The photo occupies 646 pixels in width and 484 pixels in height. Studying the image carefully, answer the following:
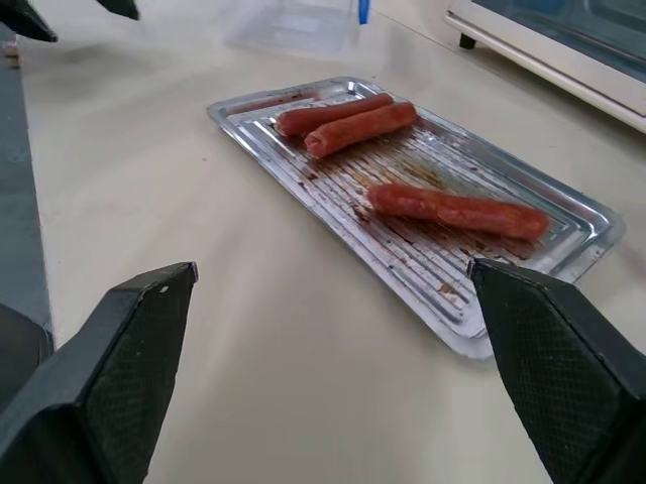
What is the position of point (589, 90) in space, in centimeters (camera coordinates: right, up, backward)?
(23.1, 12.6, -32.7)

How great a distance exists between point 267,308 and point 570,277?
5.59 inches

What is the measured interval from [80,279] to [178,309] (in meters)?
0.110

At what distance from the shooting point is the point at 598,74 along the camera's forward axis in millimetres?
318

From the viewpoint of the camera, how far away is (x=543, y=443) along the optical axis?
0.071 m

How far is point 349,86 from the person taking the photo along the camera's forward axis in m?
0.325

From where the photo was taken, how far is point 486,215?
196 millimetres

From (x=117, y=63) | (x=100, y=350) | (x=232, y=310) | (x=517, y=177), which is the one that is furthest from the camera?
(x=117, y=63)

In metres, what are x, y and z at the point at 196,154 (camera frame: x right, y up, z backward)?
(-0.073, 0.053, -0.243)

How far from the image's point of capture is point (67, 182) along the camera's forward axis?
0.216 metres

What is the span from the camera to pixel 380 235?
20.4 centimetres

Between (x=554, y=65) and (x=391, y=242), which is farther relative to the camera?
(x=554, y=65)

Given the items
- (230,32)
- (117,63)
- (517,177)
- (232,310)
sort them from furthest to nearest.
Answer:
(230,32) > (117,63) > (517,177) > (232,310)

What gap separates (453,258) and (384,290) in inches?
1.66

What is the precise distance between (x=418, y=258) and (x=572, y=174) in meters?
0.157

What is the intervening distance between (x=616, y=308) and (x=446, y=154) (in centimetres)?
13.2

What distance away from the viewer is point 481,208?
19.7cm

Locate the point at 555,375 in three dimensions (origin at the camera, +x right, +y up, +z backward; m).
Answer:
(0.041, -0.023, -0.067)

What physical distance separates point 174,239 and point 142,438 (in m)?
0.136

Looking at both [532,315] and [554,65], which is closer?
[532,315]

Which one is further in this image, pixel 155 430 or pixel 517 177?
pixel 517 177

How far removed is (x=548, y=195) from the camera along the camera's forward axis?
23.3cm

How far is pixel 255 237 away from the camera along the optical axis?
0.198 m
